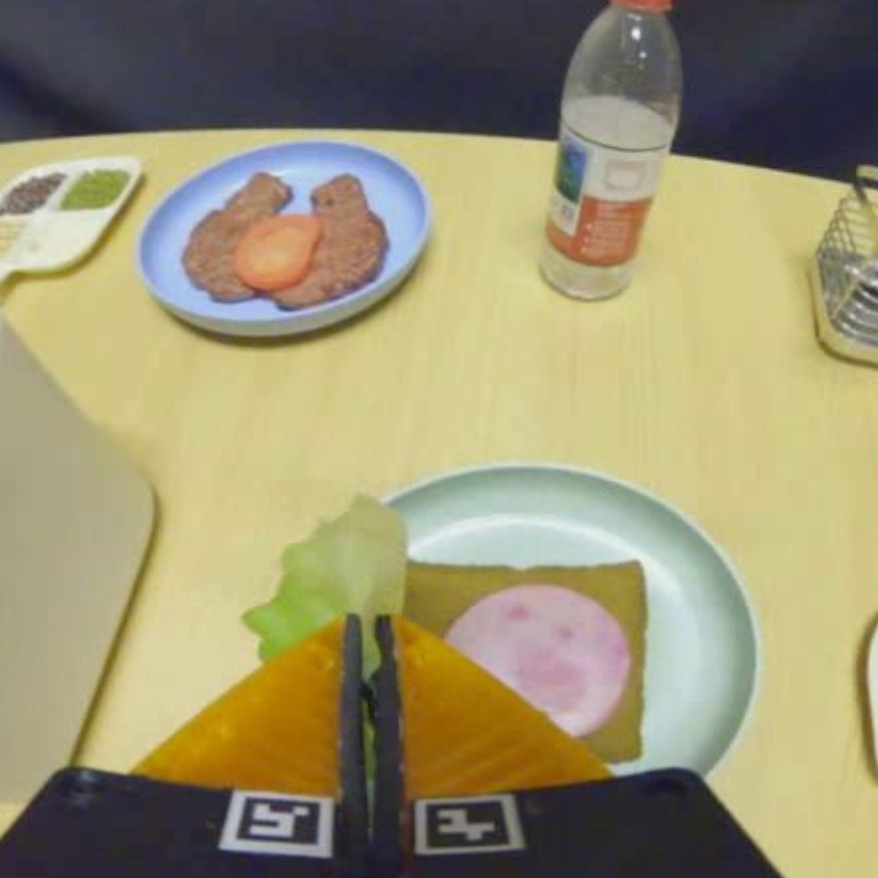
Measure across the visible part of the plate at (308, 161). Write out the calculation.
Physical size ≈ 21.0 cm
Edges: (142, 275), (429, 203)
Size in pixels = √((429 - 142)² + (275 - 203)²) = 296 px
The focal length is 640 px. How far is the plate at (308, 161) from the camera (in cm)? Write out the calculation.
Distance = focal length × physical size / size in pixels = 640 × 21.0 / 296 = 45.4 cm
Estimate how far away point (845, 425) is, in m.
0.315
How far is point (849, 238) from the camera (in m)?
0.328
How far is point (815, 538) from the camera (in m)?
0.266
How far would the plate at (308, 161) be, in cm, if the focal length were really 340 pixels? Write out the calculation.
Distance = focal length × physical size / size in pixels = 340 × 21.0 / 296 = 24.1 cm
